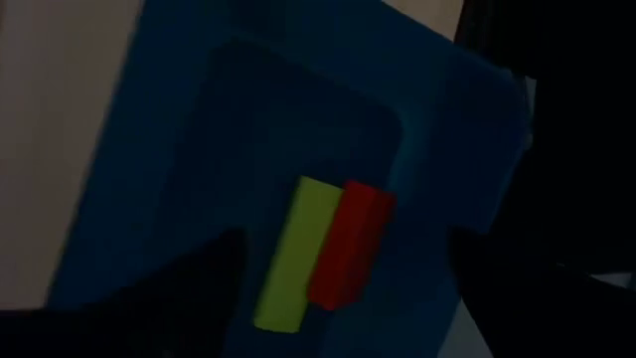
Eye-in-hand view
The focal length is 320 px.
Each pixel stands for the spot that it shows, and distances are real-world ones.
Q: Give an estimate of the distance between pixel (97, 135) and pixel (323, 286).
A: 11.8 cm
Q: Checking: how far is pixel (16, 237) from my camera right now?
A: 13.2 cm
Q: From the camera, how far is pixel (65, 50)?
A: 12.6 cm
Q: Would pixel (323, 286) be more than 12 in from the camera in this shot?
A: no
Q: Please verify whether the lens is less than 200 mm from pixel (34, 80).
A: yes
